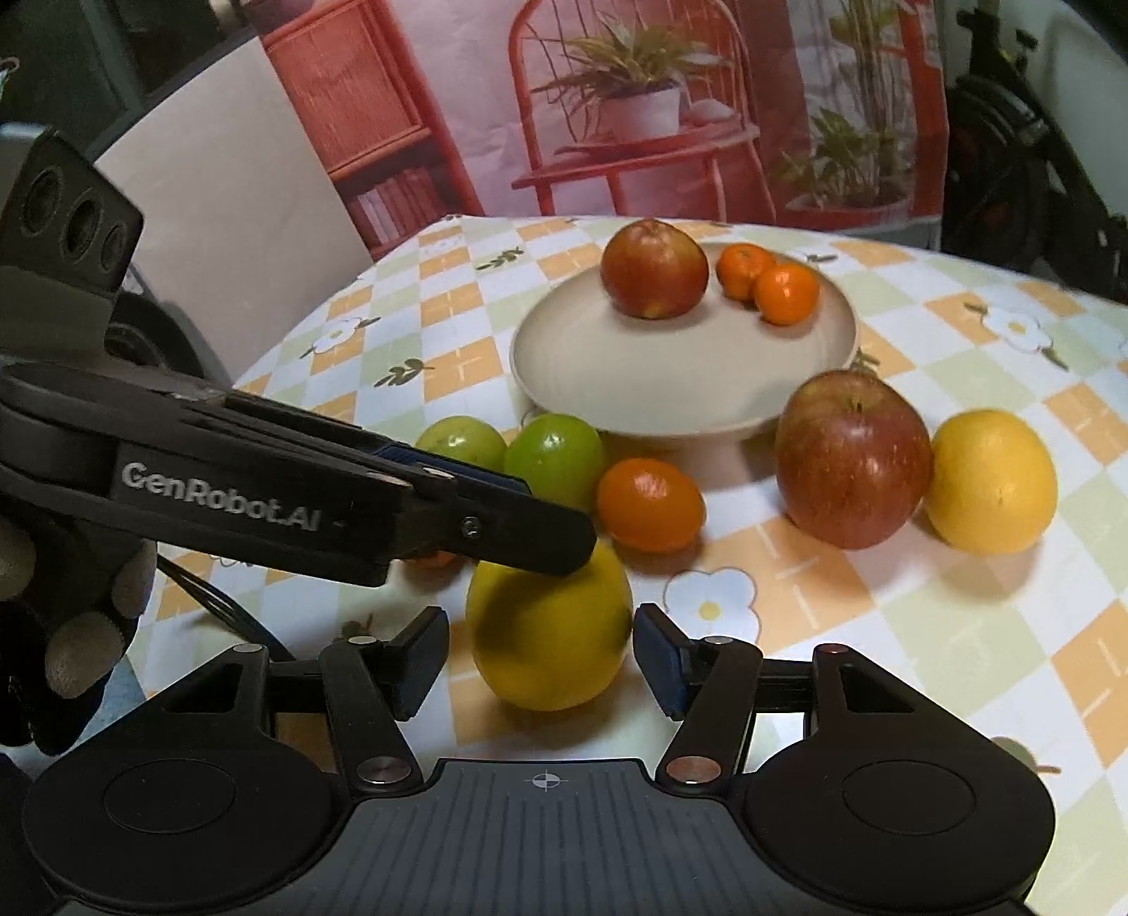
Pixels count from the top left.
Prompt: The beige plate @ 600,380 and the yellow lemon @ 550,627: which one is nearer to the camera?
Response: The yellow lemon

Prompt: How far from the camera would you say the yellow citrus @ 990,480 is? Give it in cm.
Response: 13.2 centimetres

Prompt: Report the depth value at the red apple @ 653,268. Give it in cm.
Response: 28.4 centimetres

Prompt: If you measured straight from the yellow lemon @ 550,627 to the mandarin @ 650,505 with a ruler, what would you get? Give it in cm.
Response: 8.4 centimetres

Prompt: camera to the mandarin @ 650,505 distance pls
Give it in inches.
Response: 7.8 inches

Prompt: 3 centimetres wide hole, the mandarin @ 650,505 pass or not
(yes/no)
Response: No

